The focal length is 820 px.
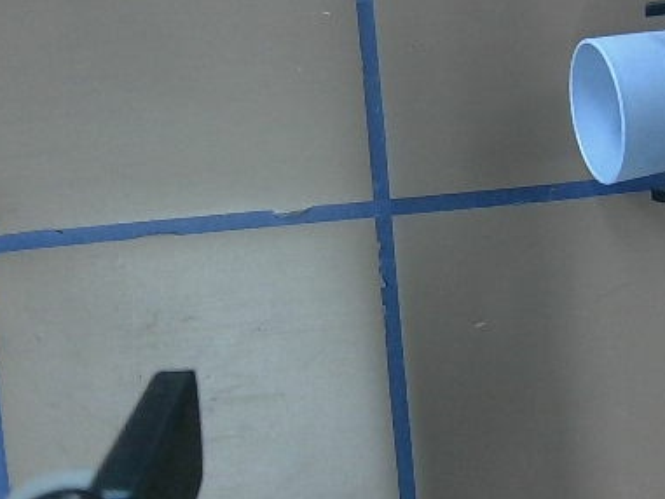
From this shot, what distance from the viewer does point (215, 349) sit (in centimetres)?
49.0

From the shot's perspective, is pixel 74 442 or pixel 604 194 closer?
pixel 604 194

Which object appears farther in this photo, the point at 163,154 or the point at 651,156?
the point at 163,154

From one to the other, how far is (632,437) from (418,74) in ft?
0.815

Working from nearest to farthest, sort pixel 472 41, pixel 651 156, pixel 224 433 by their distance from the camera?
1. pixel 651 156
2. pixel 472 41
3. pixel 224 433

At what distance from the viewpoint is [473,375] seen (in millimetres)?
483

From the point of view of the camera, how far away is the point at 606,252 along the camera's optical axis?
469 mm

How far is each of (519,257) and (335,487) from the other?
0.571 ft

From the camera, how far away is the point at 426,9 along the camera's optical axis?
0.459 m

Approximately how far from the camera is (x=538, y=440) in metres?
0.485

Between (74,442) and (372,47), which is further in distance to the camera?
(74,442)

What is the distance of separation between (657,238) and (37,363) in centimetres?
37.1

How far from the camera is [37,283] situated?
0.492 m

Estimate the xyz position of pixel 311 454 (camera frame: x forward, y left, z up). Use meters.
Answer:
(0.494, 0.012, -0.121)

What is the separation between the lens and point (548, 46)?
457 millimetres

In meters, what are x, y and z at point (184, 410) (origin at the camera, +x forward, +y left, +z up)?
(0.136, 0.024, -0.026)

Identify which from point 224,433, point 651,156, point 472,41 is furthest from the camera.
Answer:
point 224,433

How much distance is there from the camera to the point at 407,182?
47.2 centimetres

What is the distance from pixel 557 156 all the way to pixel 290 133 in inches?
6.12

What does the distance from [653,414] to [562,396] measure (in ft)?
0.180

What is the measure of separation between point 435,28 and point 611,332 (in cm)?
20.5

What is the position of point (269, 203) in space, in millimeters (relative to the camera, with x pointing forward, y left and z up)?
(478, 36, 27)

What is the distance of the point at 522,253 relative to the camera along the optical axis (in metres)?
0.472
